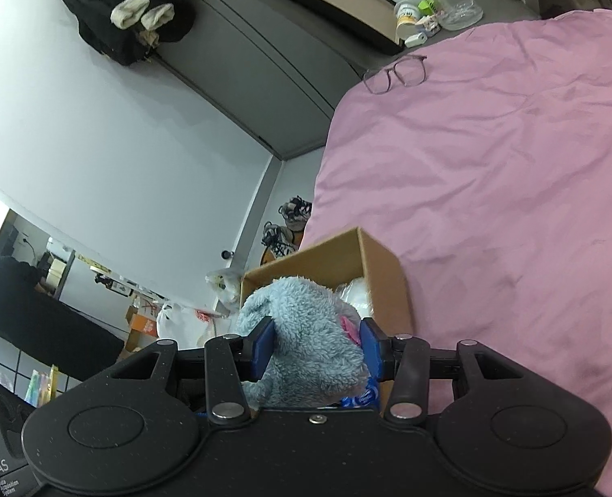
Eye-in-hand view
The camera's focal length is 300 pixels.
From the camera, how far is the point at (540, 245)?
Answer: 21.6 cm
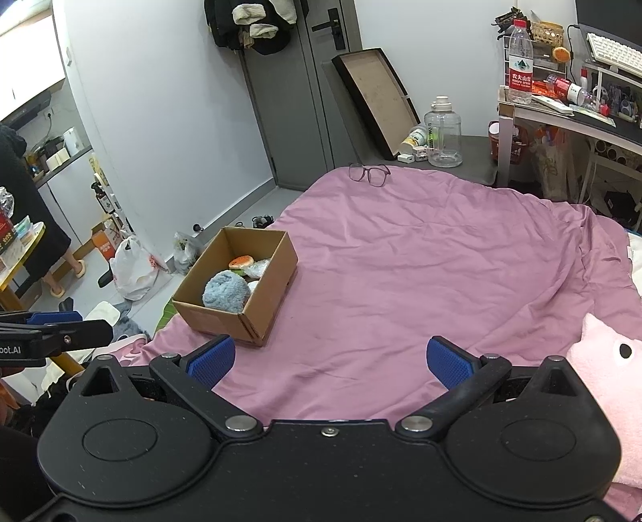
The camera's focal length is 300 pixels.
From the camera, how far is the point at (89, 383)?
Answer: 6.2 cm
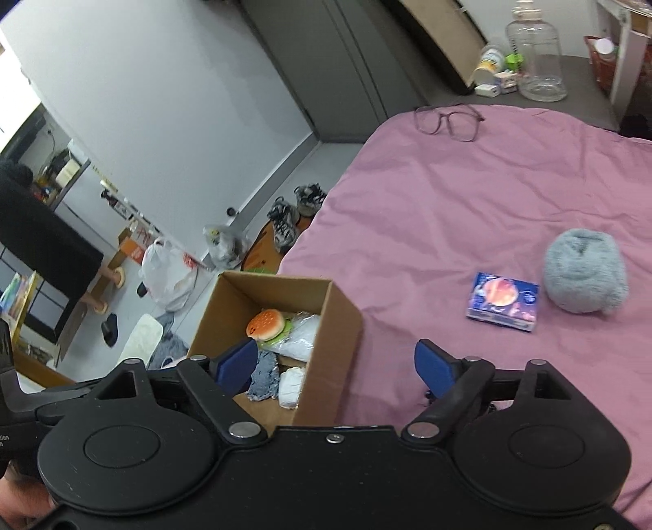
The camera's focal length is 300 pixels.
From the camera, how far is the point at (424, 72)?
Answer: 57.0 cm
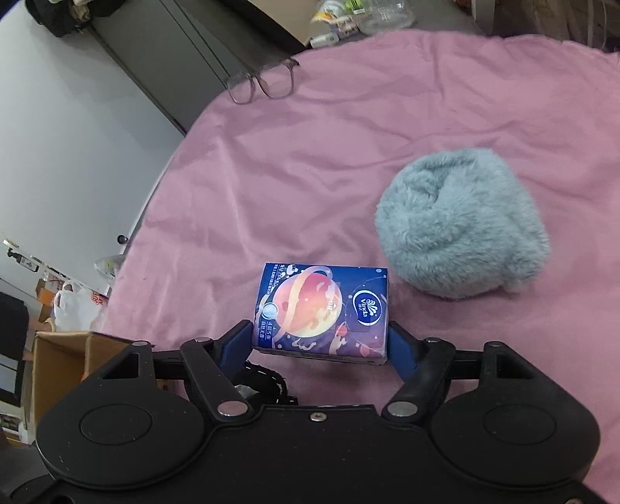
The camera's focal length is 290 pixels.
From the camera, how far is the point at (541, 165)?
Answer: 15.8 cm
